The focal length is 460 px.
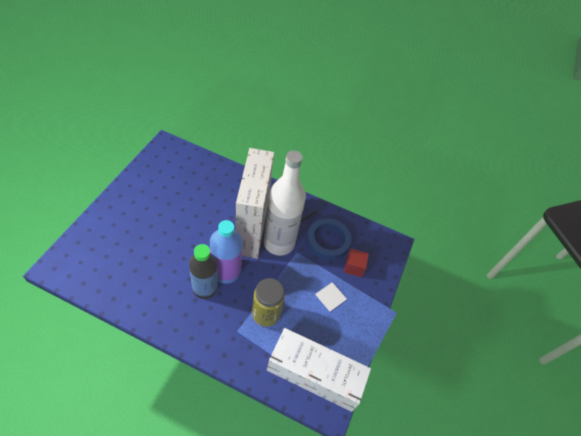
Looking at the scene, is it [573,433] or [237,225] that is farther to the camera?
[573,433]

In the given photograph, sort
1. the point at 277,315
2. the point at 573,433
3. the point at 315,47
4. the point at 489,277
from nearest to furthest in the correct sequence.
the point at 277,315
the point at 573,433
the point at 489,277
the point at 315,47

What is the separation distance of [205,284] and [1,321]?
3.658 ft

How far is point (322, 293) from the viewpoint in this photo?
103.4 centimetres

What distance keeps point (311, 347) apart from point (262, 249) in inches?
11.14

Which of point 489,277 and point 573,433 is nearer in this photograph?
point 573,433

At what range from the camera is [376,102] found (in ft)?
8.343

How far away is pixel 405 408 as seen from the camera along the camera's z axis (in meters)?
1.610

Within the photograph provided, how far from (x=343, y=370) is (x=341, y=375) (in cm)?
1.0

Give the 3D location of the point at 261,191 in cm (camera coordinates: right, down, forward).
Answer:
(-6.0, -5.4, 92.8)

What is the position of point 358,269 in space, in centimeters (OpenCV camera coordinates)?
(15.6, 11.9, 105.0)

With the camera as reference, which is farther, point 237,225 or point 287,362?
point 237,225

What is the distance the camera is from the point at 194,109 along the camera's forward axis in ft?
7.711

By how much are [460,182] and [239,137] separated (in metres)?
1.119

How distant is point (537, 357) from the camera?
1775mm

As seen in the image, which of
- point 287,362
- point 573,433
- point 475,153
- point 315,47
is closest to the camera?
point 287,362

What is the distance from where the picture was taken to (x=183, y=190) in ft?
3.805

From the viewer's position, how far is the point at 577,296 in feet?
6.423

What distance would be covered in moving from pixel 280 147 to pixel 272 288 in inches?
56.98

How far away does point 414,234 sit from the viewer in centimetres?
205.1

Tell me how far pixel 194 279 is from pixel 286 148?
142.3cm

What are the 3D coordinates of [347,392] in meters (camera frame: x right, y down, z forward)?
(0.106, 0.325, 0.852)

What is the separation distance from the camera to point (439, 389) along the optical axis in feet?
5.453
